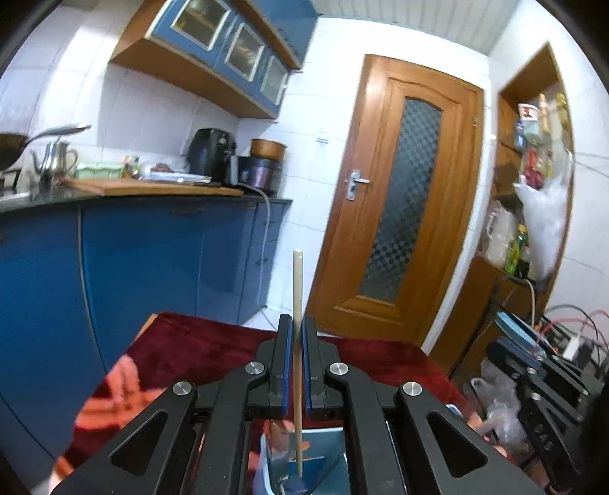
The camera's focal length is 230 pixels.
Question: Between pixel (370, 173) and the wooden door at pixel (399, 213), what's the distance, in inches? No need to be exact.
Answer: 11 in

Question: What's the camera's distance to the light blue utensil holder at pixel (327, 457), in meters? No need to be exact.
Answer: 0.15 m

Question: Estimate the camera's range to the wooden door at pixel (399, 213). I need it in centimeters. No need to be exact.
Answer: 125 cm

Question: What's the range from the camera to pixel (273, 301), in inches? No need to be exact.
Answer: 66 in

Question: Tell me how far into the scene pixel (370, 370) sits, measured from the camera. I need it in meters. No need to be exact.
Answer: 0.37 m

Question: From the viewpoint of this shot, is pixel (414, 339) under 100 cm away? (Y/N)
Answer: N

